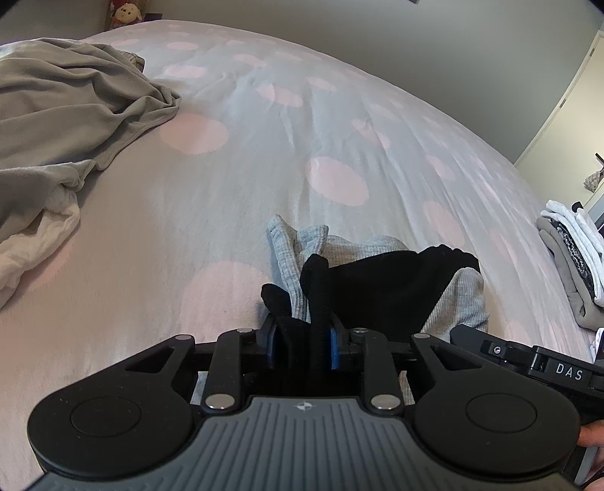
(1) Say which is more distant from the camera: pixel column 341, row 155 or pixel column 151, row 277.
Solution: pixel column 341, row 155
(2) i need the depth for pixel column 277, row 161
In mm, please. Number only.
Solution: 256
(3) Pixel column 524, row 301 — depth (mm)? Number only.
Solution: 288
(4) How far is pixel column 342, row 92 beyond pixel column 259, row 94 as seen from the camera (mm)? Number only.
Solution: 162
(5) Pixel column 341, row 155 from pixel column 524, row 301, distance (mm)? Number only.
Solution: 309
